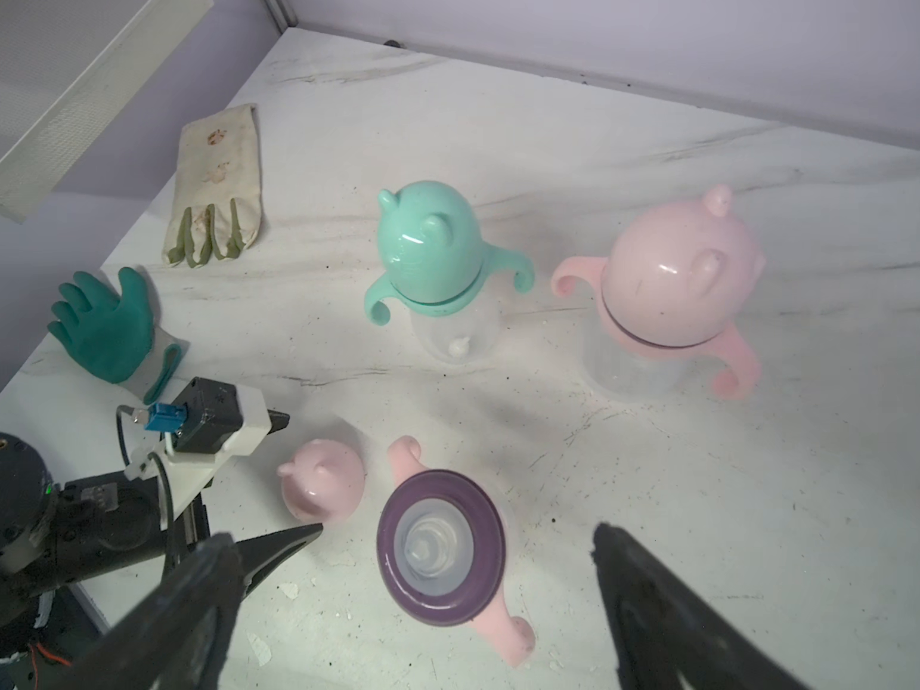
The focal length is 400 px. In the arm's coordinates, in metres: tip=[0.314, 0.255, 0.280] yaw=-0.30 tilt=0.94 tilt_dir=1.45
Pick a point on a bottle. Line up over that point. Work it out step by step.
Bottle: at (439, 563)
Where the gripper would land: (468, 543)
Error right in the picture ≈ -0.013 m
Error up in the picture ≈ -0.008 m
Picture right, in the arm's axes = (cos(yaw), sin(yaw)) = (cos(-0.30), sin(-0.30)) = (0.955, -0.296)
Picture up, in the arm's axes = (-sin(yaw), cos(yaw)) = (0.296, 0.955)
Move = error right · picture right + error up · picture up = -0.013 · (0.955, -0.296) + (-0.008) · (0.296, 0.955) = (-0.015, -0.004) m
New position = tip + move = (0.314, 0.255) + (-0.015, -0.004) = (0.299, 0.251) m
Length of the move = √((-0.015)² + (-0.004)²) = 0.016 m
Lined up to begin with (within 0.02 m)? 0.016 < 0.02, so yes
